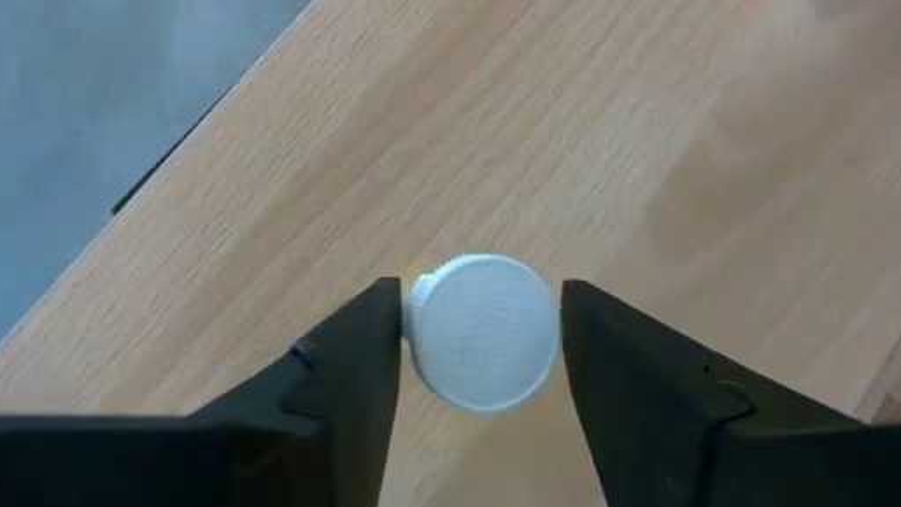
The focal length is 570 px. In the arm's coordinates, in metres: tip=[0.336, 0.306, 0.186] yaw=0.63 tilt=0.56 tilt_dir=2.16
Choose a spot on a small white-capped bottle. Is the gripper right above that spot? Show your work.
Small white-capped bottle: pixel (479, 332)
Going straight down, the gripper lands at: (492, 307)
Error right in the image: about -0.004 m
Error up in the image: about -0.004 m
Image right, in the arm's axes = (cos(yaw), sin(yaw)) = (cos(0.63), sin(0.63)) = (0.808, 0.589)
Image up, in the arm's axes = (-sin(yaw), cos(yaw)) = (-0.589, 0.808)
Move = error right * image right + error up * image up = -0.004 * (0.808, 0.589) + (-0.004) * (-0.589, 0.808) = (-0.001, -0.006) m
Goal = tip + move = (0.336, 0.306) + (-0.001, -0.006) = (0.335, 0.300) m
Distance to move = sqrt((-0.001)^2 + (-0.006)^2) = 0.006 m
Lined up (within 0.02 m)? 0.006 < 0.02, so yes
